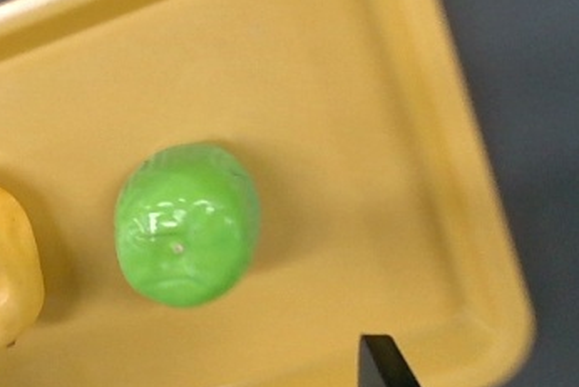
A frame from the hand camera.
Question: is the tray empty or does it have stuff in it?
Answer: It has stuff in it, but there's still plenty of free space.

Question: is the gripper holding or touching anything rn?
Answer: nothing that I can see

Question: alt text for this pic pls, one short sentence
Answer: A shiny green, roundish object sits in a yellow tray, with part of a yellow object at the left edge.

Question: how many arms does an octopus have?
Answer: eight

Question: What's the distance from my viewpoint to the thing at [189, 221]? A rough figure will do. Reply in plain English.
Answer: The range from the camera to the thing at [189, 221] is 10 in.

Question: Determine whether the thing at [189, 221] is narrower than 4.1 in. (Y/N)
Answer: Y

